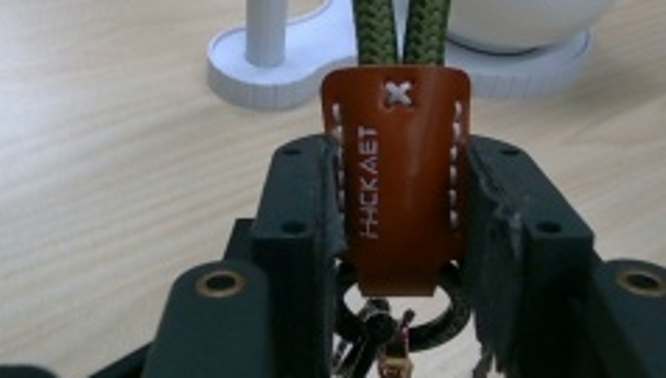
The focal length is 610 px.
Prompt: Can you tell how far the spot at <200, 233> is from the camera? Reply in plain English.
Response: Looking through the camera, the spot at <200, 233> is about 239 millimeters away.

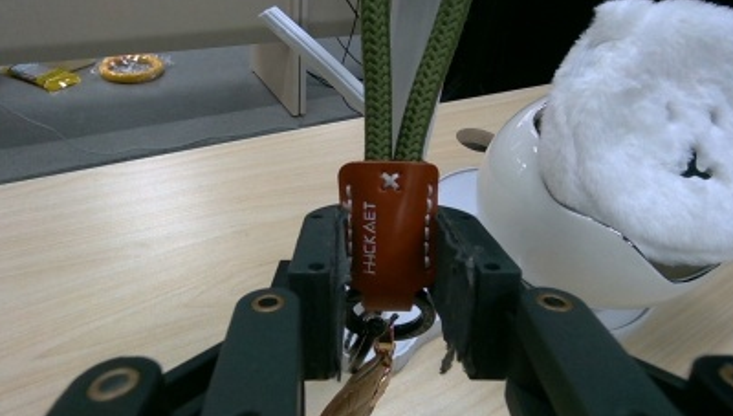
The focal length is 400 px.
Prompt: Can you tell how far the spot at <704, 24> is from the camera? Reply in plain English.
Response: Looking through the camera, the spot at <704, 24> is about 192 millimeters away.

